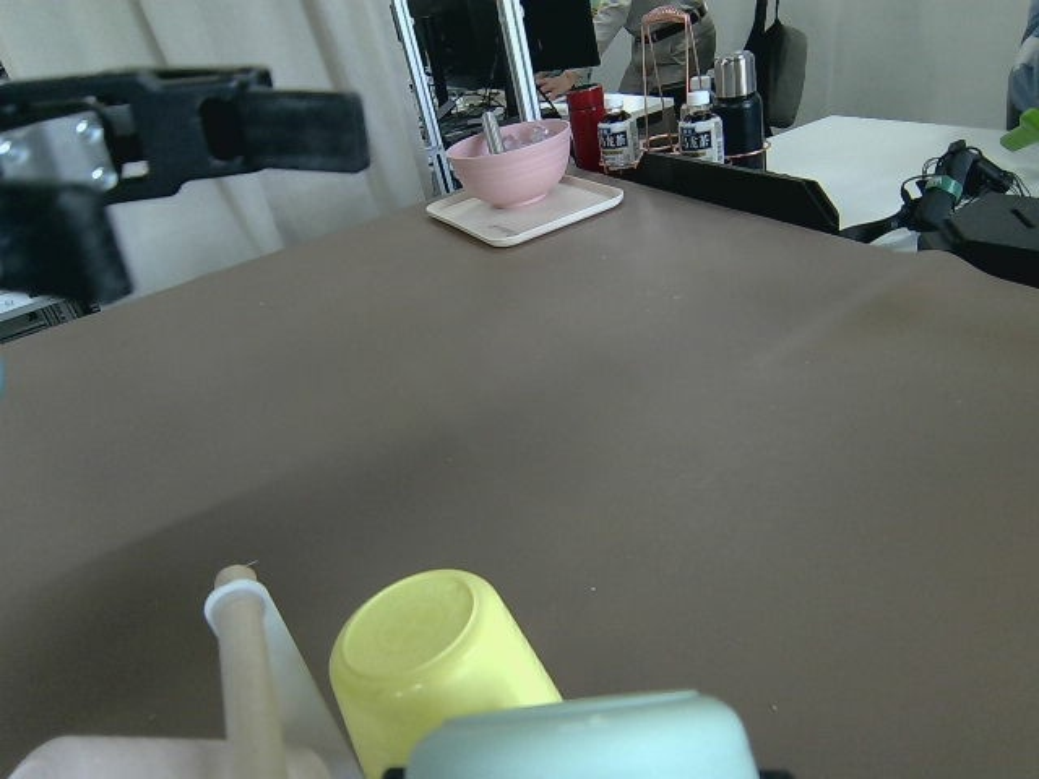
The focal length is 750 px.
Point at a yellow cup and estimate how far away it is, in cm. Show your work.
Pixel: (440, 658)
Edge pixels: (336, 701), (517, 624)
Apparent span = √((517 - 336)² + (701 - 624)²) = 197 px
Physical span ≈ 6.0 cm
Distance from the camera = focal length · physical span / apparent span = 750 · 6.0 / 197 = 22.8 cm
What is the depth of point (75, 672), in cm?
48.5
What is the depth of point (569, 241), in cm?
99.5
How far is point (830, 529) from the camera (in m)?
0.451
